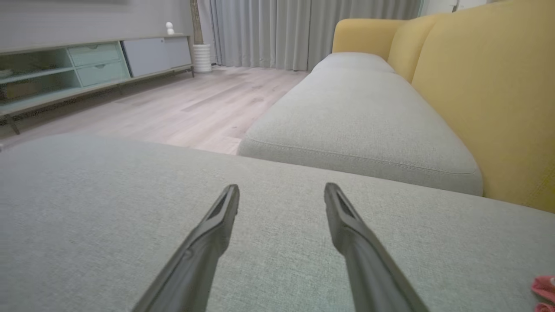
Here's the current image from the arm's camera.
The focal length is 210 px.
The point at x=219, y=240 is how far from the camera? Use centimetres. Return JSON.
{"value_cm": 8}

Give the depth of the point at x=393, y=79 relative to the camera. Use centimetres. Return JSON.
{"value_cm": 102}

I need to know which of the point at x=249, y=79 and the point at x=106, y=291 is farther from the camera. Return JSON.
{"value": "point at x=249, y=79"}

For this image, determine the depth of the point at x=281, y=35. Use centimetres. Return JSON.
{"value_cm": 322}

Please compute the straight-line distance between the point at x=281, y=35 and the point at x=393, y=79. Use centimetres. Return JSON.
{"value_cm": 279}

depth from camera for the point at x=50, y=118
Use centimetres. Return JSON.
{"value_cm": 157}

At what distance from the camera does the point at x=330, y=51 appear? Use centimetres. Return JSON.
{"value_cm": 315}

